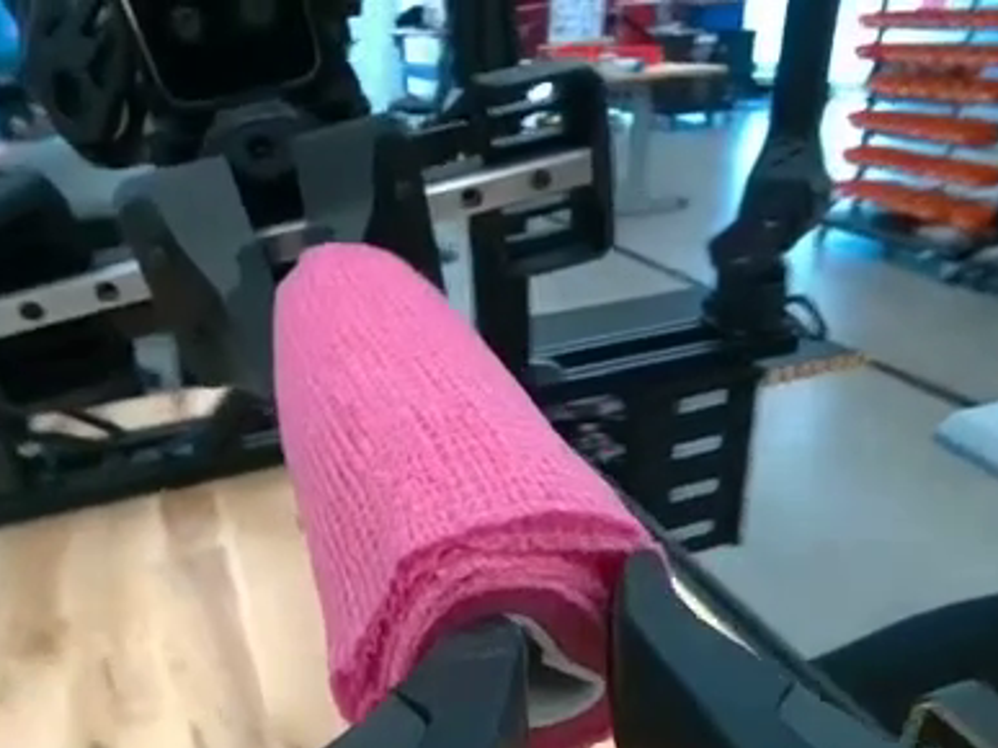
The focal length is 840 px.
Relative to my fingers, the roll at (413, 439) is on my left.
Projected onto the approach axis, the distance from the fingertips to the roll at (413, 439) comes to 2.1 centimetres.
